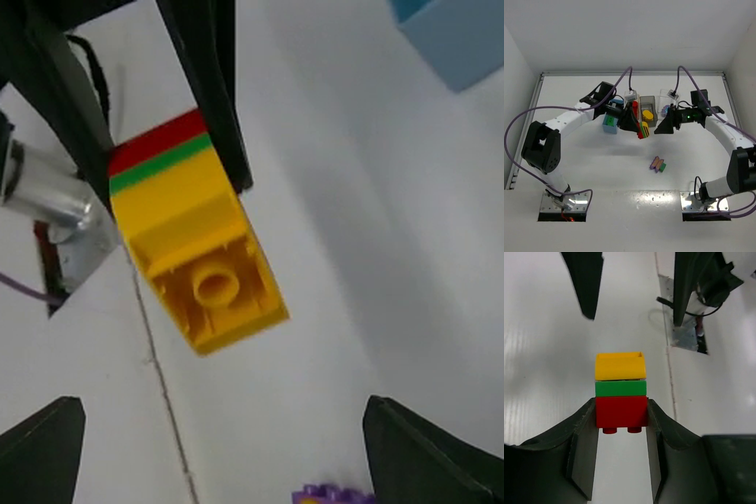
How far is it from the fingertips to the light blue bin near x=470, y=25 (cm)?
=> 25.3cm.
